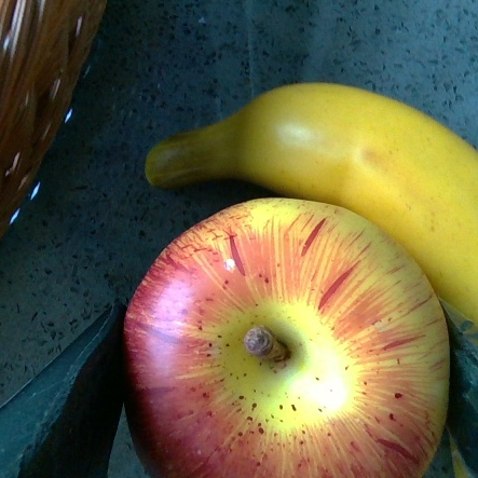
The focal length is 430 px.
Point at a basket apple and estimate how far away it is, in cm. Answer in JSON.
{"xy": [286, 338], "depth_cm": 7.8}
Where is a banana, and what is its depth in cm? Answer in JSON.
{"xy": [341, 145], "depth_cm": 11.5}
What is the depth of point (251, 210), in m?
0.08
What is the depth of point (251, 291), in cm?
7.8
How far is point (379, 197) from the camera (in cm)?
11.2
